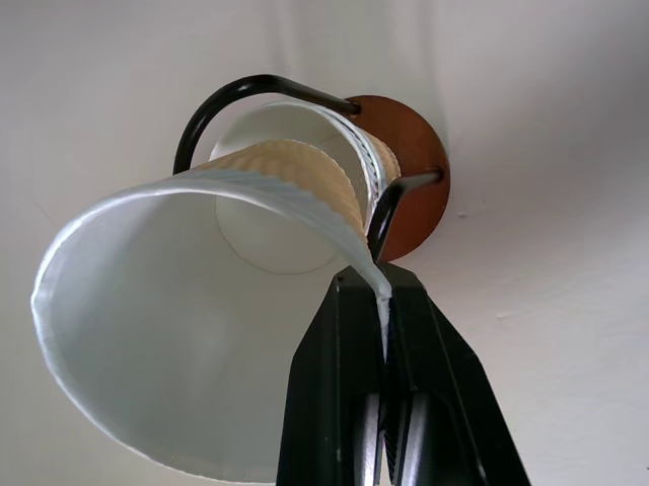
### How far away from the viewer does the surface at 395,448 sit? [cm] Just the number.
6.5

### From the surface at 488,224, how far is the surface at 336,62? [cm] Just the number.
13.3

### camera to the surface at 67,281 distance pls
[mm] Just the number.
74

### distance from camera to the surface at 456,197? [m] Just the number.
0.238

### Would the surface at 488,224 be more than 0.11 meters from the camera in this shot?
Yes.

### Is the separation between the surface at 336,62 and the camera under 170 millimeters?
No.

